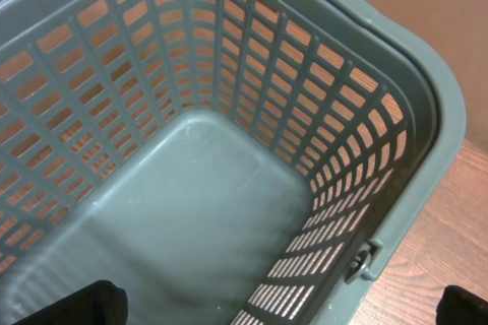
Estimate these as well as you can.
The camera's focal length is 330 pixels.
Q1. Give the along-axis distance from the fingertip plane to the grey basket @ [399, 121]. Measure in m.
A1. 0.195m ahead.

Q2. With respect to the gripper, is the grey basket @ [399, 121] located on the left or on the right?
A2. Looks like right.

